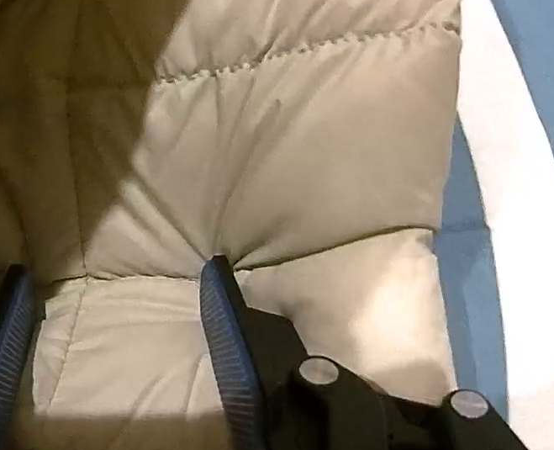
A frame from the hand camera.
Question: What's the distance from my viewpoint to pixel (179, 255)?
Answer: Around 12.5cm.

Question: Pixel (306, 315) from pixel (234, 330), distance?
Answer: Around 2.3cm.

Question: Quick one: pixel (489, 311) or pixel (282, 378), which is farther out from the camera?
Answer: Pixel (489, 311).

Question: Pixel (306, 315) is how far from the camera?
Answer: Around 11.4cm.

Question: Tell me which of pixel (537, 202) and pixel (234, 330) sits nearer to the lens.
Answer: Pixel (234, 330).

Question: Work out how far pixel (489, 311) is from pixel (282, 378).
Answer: Around 6.9cm.

